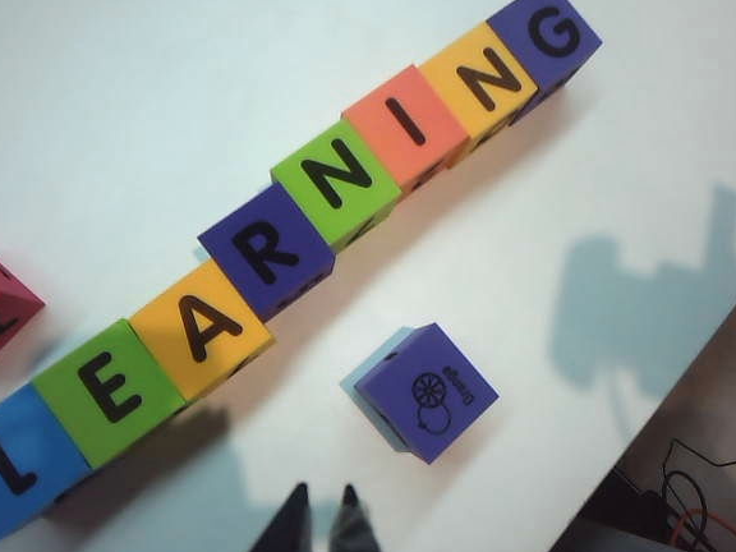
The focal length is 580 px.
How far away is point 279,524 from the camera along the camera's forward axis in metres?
0.085

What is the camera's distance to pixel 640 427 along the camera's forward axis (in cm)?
35.6

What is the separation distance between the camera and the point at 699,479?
1.128 meters

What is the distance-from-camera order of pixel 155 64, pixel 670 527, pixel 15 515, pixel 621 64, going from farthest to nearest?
pixel 670 527, pixel 621 64, pixel 155 64, pixel 15 515

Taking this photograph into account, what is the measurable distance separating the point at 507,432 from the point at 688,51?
0.951 ft

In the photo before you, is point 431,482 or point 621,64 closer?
point 431,482

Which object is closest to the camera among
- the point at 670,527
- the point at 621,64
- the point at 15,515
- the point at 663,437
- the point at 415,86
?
the point at 15,515

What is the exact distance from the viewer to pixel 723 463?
1141mm

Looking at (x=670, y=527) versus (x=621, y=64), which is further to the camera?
(x=670, y=527)

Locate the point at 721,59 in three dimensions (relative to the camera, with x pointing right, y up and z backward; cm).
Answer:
(24.7, 15.1, -40.1)

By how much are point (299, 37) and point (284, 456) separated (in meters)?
0.256

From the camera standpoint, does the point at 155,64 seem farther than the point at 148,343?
Yes

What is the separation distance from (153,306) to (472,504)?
20.9cm

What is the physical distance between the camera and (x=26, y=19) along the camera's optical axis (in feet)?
1.150

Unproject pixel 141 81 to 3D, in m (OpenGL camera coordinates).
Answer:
(-0.136, 0.117, -0.353)

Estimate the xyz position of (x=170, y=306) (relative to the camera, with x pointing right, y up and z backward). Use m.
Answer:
(-0.096, -0.015, -0.285)

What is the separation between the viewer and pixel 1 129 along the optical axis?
1.114 ft

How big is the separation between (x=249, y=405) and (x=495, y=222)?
7.31 inches

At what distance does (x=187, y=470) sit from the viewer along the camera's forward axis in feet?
1.060

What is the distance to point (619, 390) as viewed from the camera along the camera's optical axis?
0.358 metres

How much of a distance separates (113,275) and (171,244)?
0.119 feet

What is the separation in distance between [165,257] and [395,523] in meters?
0.202

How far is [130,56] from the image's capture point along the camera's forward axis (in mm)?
354
